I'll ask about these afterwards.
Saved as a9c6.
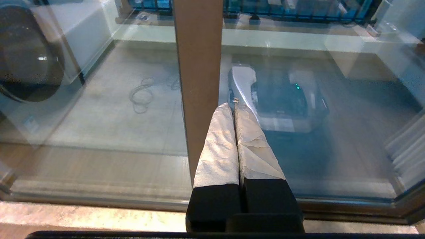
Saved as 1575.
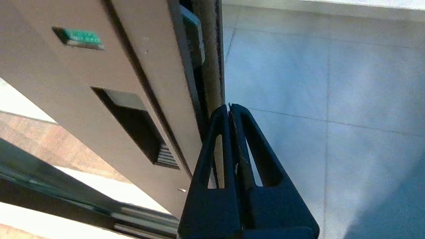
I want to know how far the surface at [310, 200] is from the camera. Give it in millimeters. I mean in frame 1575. From where the picture was taken, the surface at [310, 200] is about 1101 millimeters away.
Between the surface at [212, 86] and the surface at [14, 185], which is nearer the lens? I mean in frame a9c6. Looking at the surface at [14, 185] and the surface at [212, 86], the camera sits closer to the surface at [212, 86].
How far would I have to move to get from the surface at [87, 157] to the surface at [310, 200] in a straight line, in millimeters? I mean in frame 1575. The straight-line distance between the surface at [87, 157] and the surface at [310, 200] is 1072 millimeters.
